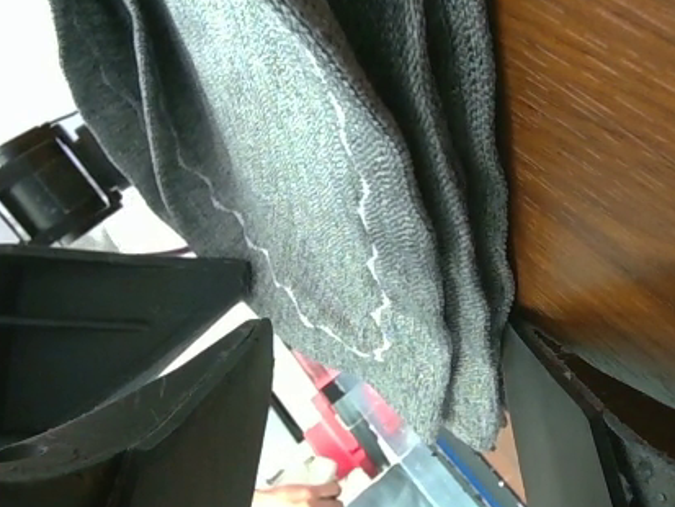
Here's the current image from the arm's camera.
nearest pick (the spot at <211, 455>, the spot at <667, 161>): The spot at <667, 161>
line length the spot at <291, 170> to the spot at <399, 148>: 5 centimeters
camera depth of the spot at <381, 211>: 13 centimeters
